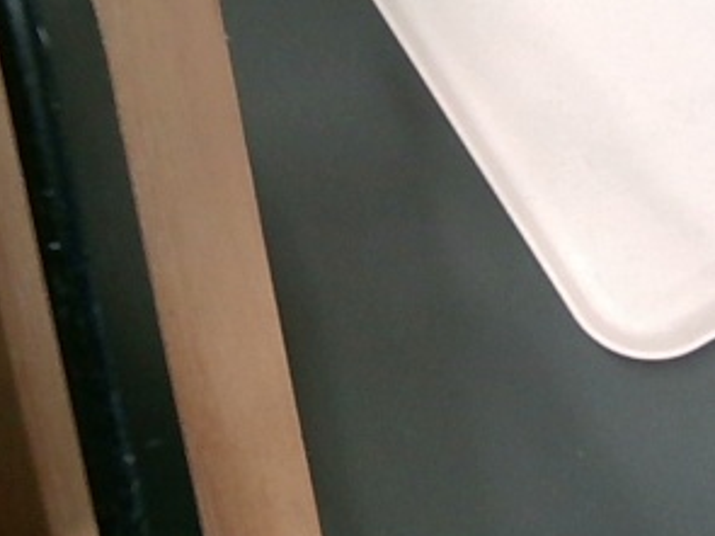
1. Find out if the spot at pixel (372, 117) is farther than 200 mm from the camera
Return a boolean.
True
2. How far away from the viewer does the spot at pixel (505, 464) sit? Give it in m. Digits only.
0.402
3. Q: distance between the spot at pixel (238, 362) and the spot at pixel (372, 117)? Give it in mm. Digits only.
192
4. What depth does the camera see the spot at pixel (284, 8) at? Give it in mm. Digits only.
396
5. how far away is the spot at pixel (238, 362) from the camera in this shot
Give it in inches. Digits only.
8.7
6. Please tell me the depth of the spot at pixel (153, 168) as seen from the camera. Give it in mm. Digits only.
204
